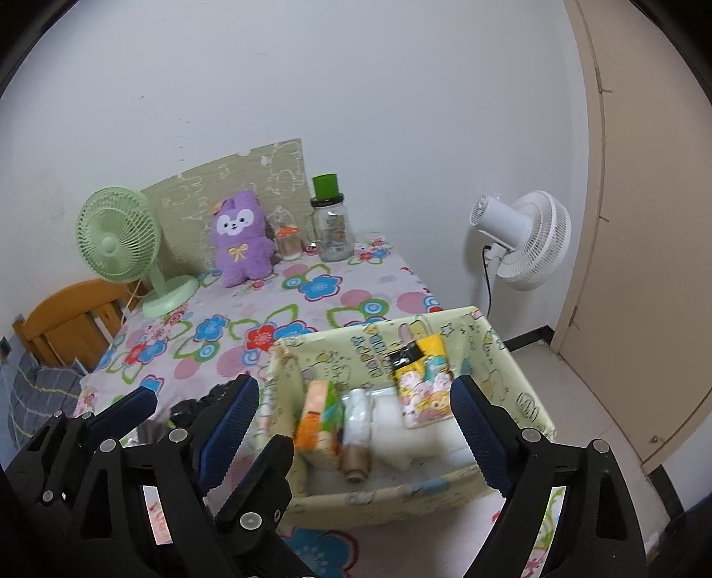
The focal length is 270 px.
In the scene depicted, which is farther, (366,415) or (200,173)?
(200,173)

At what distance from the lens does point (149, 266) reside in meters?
0.47

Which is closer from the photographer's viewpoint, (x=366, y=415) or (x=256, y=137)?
(x=366, y=415)

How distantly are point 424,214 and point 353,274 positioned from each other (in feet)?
1.12

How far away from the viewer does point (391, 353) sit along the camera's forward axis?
0.24 metres

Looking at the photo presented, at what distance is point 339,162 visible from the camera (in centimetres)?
61.6

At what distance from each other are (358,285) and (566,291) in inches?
45.59

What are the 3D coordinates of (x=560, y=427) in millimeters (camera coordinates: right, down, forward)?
(876, 521, 828)

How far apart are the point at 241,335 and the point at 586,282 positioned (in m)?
1.26

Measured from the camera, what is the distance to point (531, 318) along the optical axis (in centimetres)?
109.5

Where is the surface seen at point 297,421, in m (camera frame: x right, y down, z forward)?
(-0.050, 0.103, 0.223)

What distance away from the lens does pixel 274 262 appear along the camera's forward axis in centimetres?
64.5

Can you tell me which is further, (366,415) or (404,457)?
(366,415)

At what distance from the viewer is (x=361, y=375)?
0.27m

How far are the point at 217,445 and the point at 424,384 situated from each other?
18.3cm

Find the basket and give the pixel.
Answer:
(512, 356)

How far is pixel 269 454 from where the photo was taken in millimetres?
87

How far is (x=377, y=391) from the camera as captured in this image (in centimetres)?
27.3
